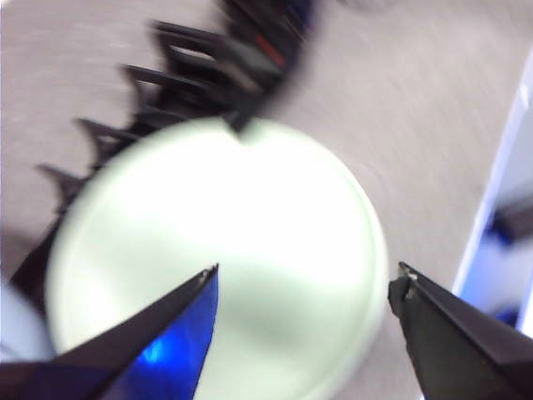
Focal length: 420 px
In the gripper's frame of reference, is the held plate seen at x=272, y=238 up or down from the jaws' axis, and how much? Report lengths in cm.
Down: 6.0 centimeters.

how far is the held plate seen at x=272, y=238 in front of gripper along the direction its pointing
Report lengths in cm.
14.6 centimeters.

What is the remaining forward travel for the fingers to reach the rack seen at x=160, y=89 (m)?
0.360 meters.

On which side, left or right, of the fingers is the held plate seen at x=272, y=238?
Left.

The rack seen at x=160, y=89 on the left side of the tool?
Yes.

